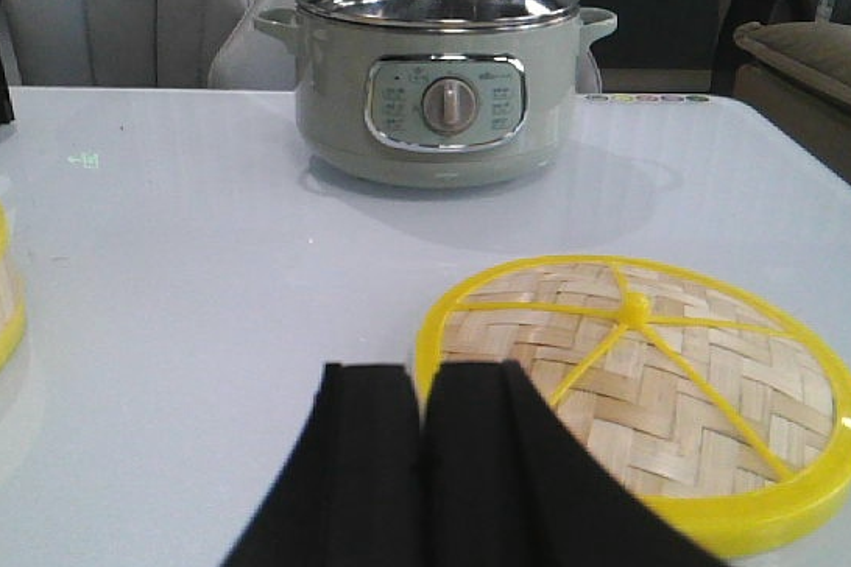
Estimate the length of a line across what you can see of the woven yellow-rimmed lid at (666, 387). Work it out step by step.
Real size ≈ 21.7 cm
Edge pixels: (467, 280), (849, 485)
Size in the image = √((849 - 467)² + (485 - 280)²) = 434 px
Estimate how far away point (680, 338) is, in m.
0.38
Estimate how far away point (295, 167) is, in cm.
67.7
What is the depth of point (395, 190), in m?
0.64
